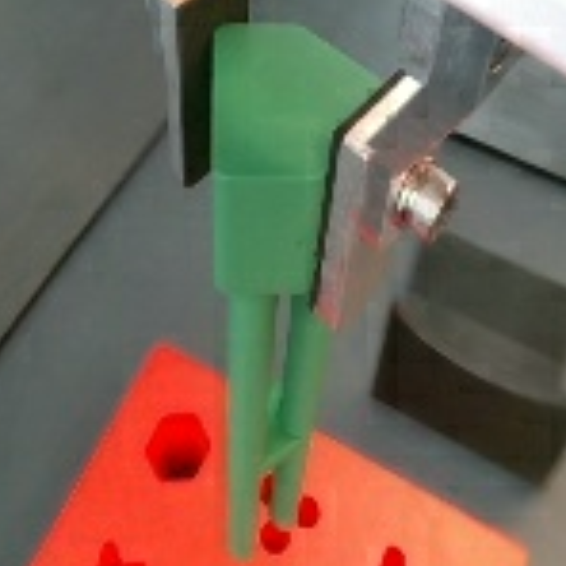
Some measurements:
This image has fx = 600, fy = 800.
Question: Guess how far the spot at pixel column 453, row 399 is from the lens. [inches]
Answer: About 15.2 in.

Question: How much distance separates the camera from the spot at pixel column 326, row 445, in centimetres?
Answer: About 34.3 cm.

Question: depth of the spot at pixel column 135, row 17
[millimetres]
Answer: About 537 mm.

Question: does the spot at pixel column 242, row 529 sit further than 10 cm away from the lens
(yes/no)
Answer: Yes.

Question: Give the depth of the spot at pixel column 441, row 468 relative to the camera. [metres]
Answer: About 0.396 m.

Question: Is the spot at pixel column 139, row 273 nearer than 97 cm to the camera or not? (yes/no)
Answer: Yes.

